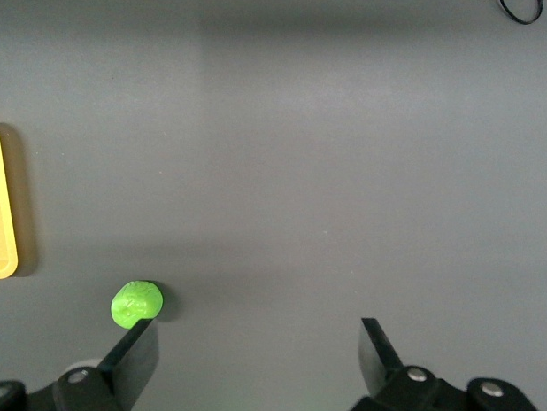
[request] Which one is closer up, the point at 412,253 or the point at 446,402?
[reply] Closer: the point at 446,402
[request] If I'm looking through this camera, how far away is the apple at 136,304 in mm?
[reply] Its depth is about 543 mm.
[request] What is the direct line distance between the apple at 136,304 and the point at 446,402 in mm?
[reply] It's about 529 mm.
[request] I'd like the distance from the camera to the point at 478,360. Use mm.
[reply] That's 625 mm.
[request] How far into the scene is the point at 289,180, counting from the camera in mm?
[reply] Estimated at 570 mm.
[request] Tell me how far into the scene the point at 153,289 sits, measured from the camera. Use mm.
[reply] 582 mm, roughly.
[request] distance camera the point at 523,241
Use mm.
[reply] It's roughly 584 mm from the lens.
